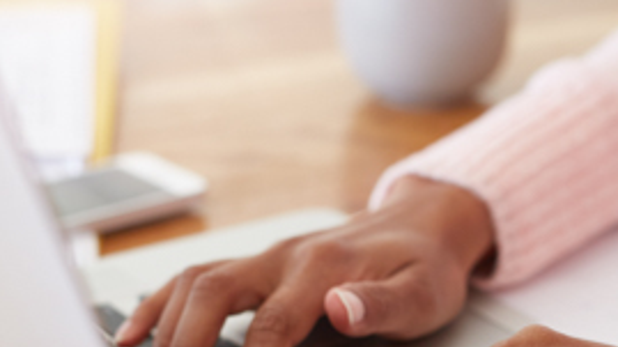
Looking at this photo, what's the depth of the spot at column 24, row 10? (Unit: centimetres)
149.9 cm
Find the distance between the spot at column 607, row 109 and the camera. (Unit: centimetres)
114.6 cm
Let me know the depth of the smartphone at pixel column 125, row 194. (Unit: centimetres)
118.7 cm
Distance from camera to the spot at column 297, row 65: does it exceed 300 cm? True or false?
false
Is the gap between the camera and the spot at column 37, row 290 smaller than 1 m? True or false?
true
